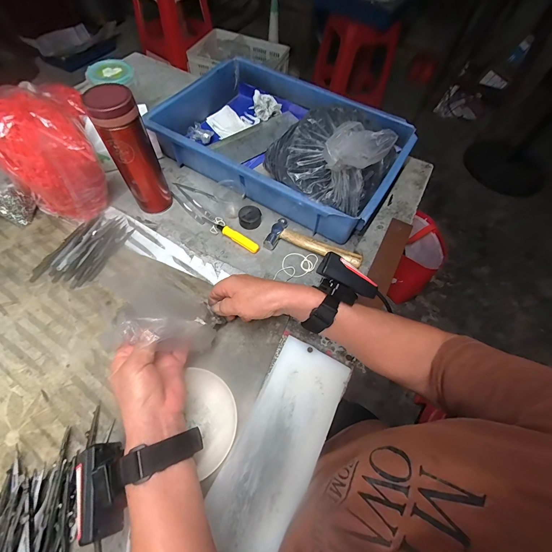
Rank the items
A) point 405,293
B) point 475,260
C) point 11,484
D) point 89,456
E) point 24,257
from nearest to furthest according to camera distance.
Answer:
point 89,456
point 11,484
point 24,257
point 405,293
point 475,260

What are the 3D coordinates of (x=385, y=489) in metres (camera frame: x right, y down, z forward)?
(0.087, 0.169, 0.225)

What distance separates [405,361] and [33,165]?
524mm

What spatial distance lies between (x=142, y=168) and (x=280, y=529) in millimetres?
493

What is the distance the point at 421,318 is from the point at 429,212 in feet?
2.00

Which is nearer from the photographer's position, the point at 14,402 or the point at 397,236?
the point at 14,402

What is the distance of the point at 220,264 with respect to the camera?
45.9 cm

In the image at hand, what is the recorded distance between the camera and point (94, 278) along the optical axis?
1.427 ft

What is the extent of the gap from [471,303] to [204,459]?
1.25 m

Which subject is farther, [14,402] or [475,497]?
[14,402]

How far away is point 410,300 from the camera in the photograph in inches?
45.47

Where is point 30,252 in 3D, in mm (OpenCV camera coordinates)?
(-388, -37, 449)

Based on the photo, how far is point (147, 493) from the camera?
0.23m

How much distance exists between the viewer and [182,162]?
55.0 centimetres

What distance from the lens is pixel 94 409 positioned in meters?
0.35

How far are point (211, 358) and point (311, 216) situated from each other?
10.36 inches

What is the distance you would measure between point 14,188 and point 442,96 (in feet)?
8.15

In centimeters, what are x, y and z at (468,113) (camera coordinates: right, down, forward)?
(136.1, -114.7, 200.5)

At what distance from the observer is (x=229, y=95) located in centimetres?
66.4

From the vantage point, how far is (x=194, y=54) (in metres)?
1.65

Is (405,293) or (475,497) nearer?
(475,497)

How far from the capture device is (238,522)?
0.29 meters

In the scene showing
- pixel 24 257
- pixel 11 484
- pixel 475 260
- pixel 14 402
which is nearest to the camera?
pixel 11 484
